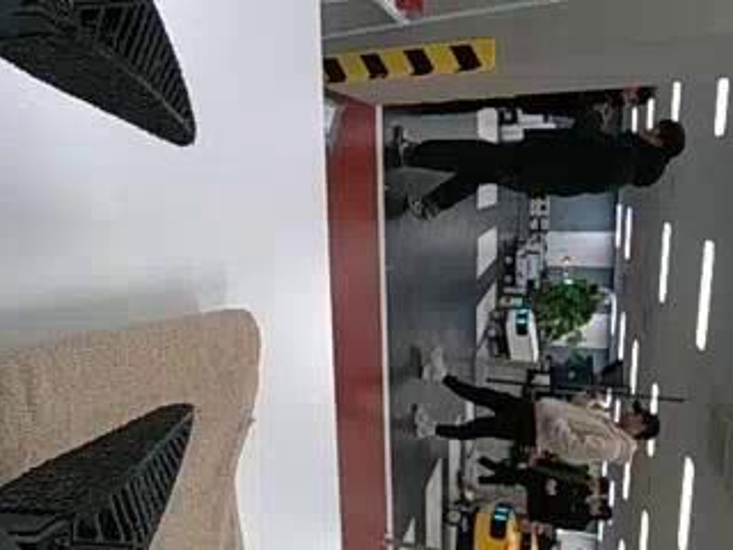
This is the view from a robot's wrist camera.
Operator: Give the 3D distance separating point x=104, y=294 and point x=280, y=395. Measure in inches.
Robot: 8.8 in
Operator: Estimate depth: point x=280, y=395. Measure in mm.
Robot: 491 mm
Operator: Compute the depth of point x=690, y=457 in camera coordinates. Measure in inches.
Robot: 227.6 in
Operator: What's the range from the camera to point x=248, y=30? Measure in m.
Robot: 0.421 m
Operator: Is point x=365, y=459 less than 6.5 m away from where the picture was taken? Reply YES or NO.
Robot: YES
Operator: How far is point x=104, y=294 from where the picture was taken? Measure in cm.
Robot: 30.9 cm
